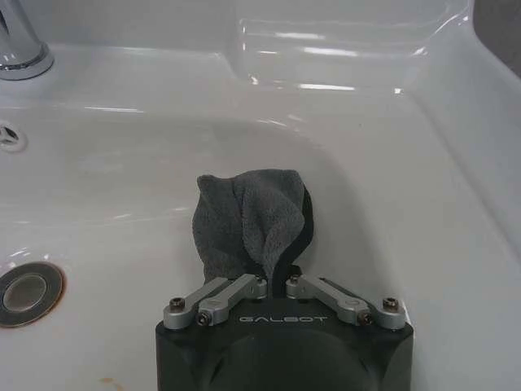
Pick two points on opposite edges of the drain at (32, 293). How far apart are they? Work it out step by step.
Real size ≈ 5.3 cm
Opposite edges: (32, 263), (32, 321)
Size in pixels = 321 - 263 = 58 px
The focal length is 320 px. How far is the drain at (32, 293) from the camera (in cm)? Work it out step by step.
Depth = focal length · real size / size in pixels = 320 · 5.3 / 58 = 29.2 cm
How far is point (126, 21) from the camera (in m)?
0.281
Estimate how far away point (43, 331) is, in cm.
25.9
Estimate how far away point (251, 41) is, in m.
0.291
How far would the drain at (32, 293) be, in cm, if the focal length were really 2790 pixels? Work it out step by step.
Depth = focal length · real size / size in pixels = 2790 · 5.3 / 58 = 254.9 cm
